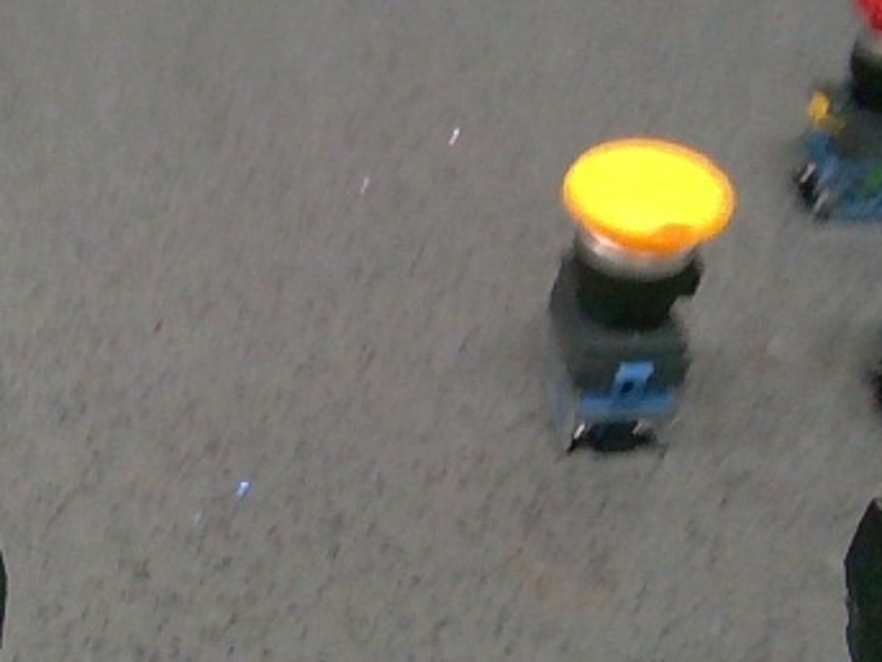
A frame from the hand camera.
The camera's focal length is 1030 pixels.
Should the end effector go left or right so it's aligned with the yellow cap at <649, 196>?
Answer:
Right.
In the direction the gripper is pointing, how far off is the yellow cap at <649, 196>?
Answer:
141 millimeters.
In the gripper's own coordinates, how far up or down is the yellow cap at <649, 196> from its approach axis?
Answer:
Down by 21 millimeters.
